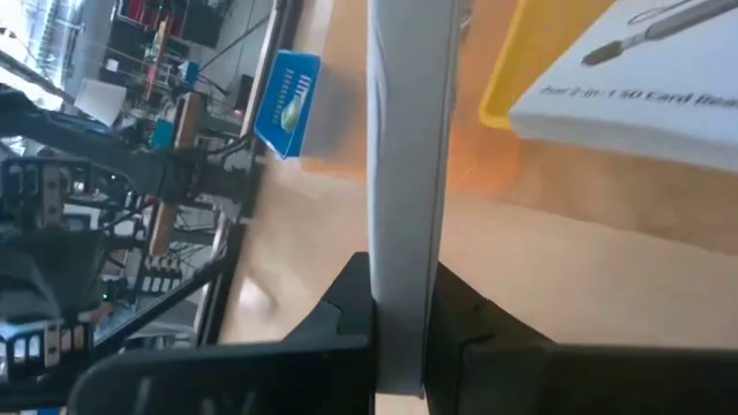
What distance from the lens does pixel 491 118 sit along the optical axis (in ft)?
0.596

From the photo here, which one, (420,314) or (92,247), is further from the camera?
(92,247)

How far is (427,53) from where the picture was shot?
6.2cm

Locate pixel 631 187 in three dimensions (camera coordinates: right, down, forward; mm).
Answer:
(123, -8, 174)

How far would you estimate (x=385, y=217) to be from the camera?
7.0cm

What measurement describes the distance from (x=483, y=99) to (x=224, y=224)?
59.8 centimetres

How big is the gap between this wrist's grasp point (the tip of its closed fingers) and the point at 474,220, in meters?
0.152

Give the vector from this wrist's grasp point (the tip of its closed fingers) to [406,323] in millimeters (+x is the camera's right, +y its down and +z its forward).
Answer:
(-3, 5, -34)

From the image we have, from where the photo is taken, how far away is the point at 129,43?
152.82 inches

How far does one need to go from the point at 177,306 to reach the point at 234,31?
4141 mm

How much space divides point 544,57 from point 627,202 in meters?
0.081

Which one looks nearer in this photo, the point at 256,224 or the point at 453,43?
the point at 453,43

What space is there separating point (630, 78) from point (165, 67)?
4692 millimetres

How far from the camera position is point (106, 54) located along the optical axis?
3.866 meters

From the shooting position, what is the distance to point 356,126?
359 mm

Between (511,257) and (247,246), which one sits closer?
(511,257)

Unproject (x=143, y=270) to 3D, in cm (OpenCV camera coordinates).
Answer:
(-108.0, 31.3, 179.4)

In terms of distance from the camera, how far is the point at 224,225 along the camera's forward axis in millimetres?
684

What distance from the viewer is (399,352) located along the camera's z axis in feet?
0.254

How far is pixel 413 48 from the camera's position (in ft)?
0.203

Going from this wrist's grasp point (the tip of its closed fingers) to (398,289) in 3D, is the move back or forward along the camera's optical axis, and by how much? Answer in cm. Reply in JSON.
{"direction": "back", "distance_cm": 3.6}

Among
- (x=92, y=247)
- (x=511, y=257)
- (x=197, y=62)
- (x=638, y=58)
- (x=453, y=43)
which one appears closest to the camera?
(x=453, y=43)

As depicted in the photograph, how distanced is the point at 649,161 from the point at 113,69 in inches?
191.34

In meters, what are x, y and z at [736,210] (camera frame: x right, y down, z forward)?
(0.141, 0.002, 0.142)

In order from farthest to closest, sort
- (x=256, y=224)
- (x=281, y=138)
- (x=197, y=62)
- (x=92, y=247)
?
(x=197, y=62)
(x=256, y=224)
(x=281, y=138)
(x=92, y=247)

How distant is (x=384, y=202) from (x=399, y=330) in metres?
0.027

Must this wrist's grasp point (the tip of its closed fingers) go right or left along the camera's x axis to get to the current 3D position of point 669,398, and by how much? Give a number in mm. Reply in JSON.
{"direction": "right", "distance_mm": 20}
